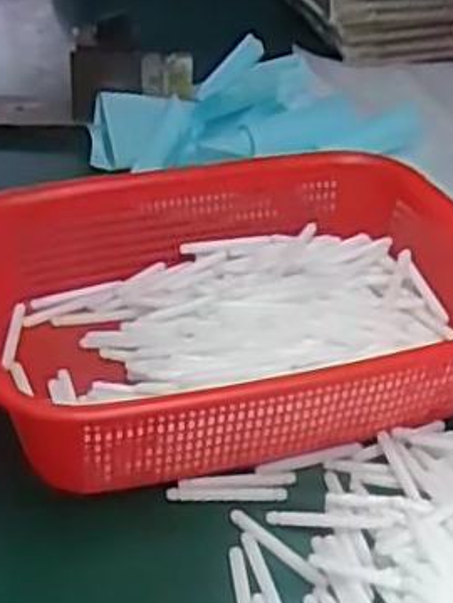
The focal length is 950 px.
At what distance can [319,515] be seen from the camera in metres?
0.439

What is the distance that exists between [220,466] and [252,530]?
3.8 centimetres

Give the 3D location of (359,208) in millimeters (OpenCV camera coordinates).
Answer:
(82, -57, 602)

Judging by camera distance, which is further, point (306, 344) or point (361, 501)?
point (306, 344)

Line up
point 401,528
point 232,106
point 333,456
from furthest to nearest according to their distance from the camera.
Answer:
point 232,106, point 333,456, point 401,528

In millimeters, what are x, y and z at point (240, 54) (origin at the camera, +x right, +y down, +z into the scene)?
(11, -199, 793)

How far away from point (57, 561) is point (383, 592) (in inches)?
5.83

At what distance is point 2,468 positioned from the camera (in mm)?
464

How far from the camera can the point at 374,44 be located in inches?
35.26

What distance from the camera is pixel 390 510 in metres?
0.439

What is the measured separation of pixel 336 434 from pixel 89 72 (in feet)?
1.315

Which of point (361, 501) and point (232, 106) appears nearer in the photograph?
point (361, 501)

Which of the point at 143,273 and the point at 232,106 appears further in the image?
the point at 232,106

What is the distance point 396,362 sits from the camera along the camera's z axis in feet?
1.458

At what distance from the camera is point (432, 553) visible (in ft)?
1.362

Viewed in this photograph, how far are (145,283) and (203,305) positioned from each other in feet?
0.152

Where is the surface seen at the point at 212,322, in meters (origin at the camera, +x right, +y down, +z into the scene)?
(-0.008, 0.012, 0.531)

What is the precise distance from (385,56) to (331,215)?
0.356 meters

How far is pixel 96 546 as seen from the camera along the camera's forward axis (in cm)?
43.8

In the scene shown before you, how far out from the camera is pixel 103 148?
74.3 centimetres

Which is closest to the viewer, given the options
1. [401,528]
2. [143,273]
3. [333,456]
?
[401,528]

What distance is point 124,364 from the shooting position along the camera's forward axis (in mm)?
515

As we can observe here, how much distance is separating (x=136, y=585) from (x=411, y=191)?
0.985 ft
